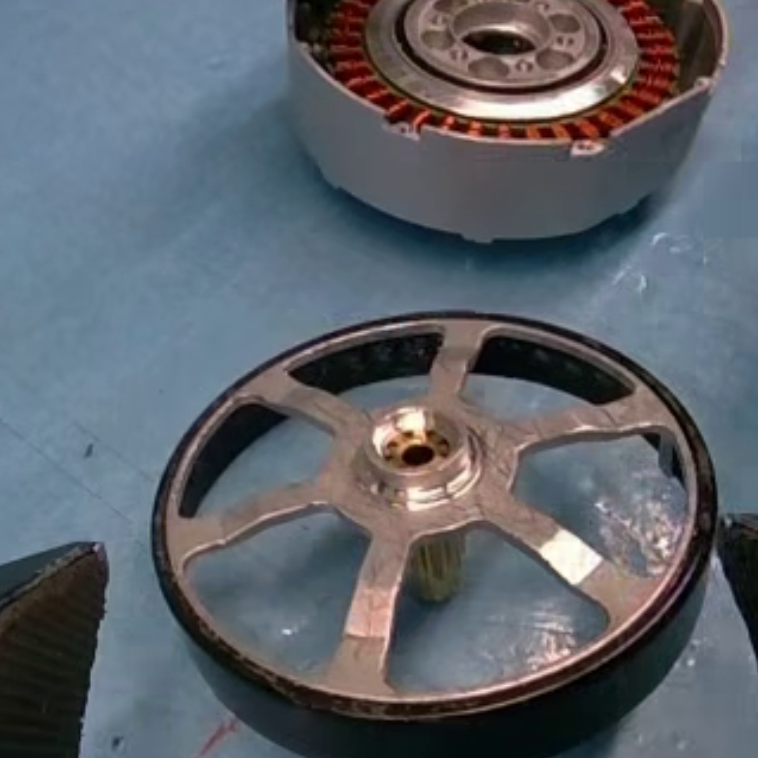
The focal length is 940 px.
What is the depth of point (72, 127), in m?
0.227
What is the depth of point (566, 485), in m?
0.169
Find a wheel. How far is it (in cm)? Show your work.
Position in the image: (421, 469)
Edges: (163, 585), (715, 506)
Size in the image = √((715 − 163)² + (585 − 506)²) = 558 px
Actual size ≈ 7.5 cm
Depth = focal length × actual size / size in the image = 940 × 7.5 / 558 = 12.6 cm
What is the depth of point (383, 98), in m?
0.192
